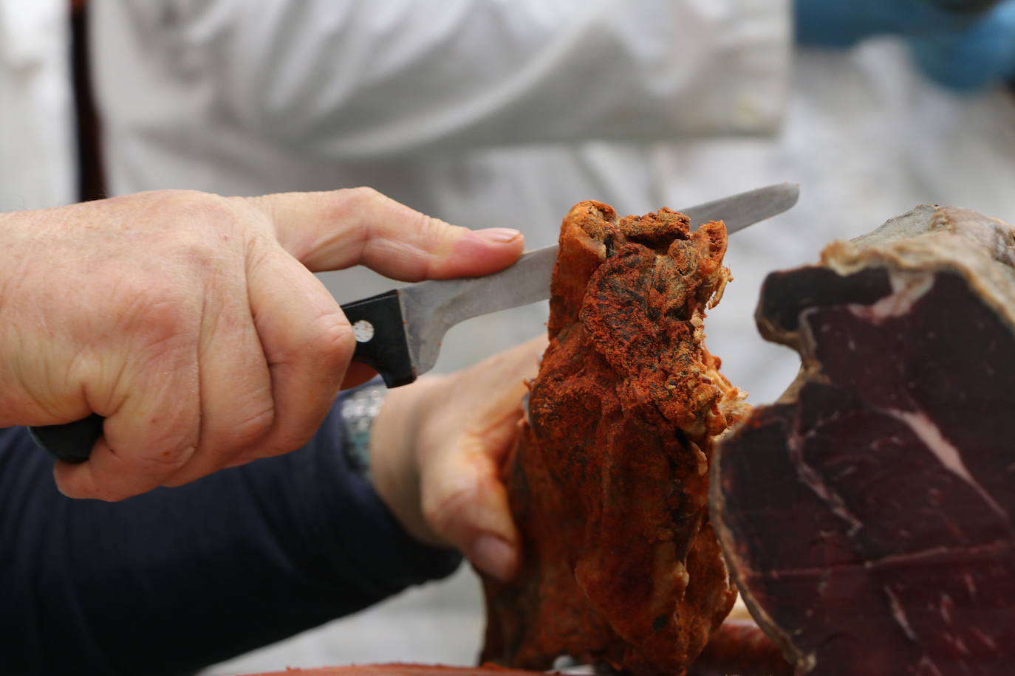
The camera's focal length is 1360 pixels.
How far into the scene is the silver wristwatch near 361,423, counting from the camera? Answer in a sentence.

Looking through the camera, the silver wristwatch near 361,423 is about 58.7 centimetres away.

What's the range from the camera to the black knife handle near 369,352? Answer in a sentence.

The camera sees the black knife handle near 369,352 at a depth of 43.7 centimetres.

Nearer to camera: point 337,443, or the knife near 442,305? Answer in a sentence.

Weighing point 337,443 against the knife near 442,305 for camera distance, the nearer is the knife near 442,305.

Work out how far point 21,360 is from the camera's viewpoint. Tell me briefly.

The depth at point 21,360 is 39.9 centimetres.

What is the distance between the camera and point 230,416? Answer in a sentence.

Relative to the camera, point 230,416 sits at a depth of 41.3 centimetres.

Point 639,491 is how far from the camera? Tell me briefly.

The z-distance from the camera to point 639,491 is 39.5 centimetres.

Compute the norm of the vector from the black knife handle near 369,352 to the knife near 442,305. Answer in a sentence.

Measured in 3D, the distance from the black knife handle near 369,352 to the knife near 442,305 is 2.8 centimetres.

